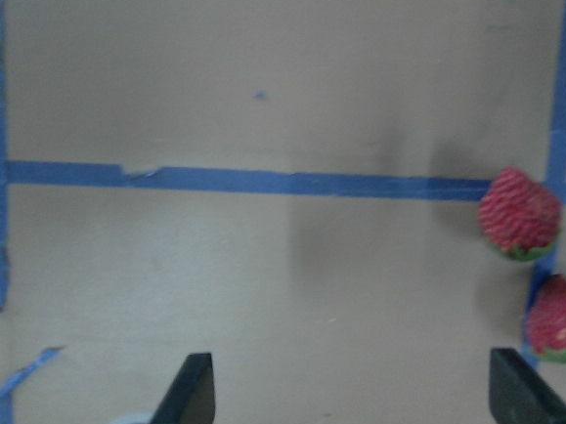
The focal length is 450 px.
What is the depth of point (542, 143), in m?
0.199
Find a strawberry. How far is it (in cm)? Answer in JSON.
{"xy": [520, 211], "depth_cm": 17.5}
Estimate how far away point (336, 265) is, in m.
0.204
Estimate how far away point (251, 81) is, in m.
0.192
